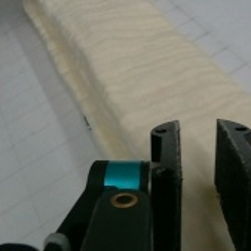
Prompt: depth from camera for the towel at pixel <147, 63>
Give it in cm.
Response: Close to 18.9 cm.

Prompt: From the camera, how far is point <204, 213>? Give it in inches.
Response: Roughly 4.6 in from the viewpoint.

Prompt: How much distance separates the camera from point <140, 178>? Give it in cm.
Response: 7.9 cm, roughly.

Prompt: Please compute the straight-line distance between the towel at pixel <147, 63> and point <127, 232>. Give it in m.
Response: I get 0.144 m.

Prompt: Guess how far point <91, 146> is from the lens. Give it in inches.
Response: Around 7.3 in.

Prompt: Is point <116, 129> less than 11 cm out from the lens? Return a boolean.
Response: False

